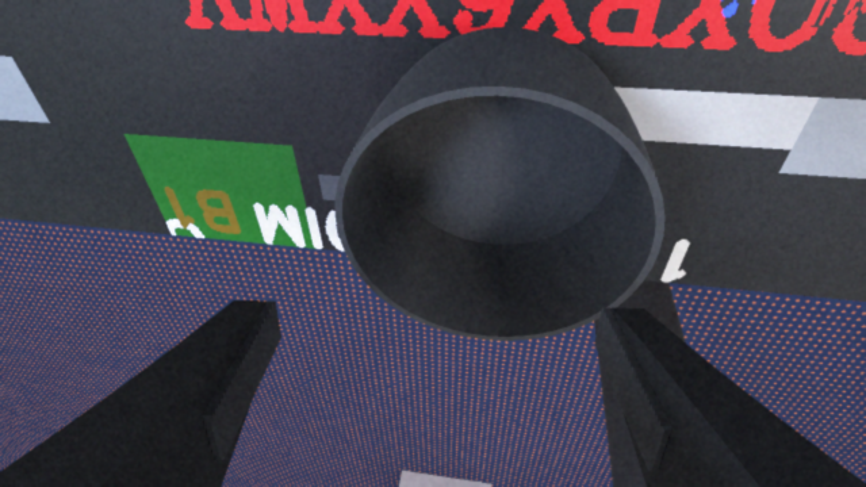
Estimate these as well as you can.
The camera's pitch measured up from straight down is 42 deg.
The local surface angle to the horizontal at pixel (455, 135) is 0 deg.
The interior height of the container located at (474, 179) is 36 mm.
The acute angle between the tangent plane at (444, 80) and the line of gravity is 1 deg.
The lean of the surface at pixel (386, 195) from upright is 6 deg.
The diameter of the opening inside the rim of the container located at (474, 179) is 70 mm.
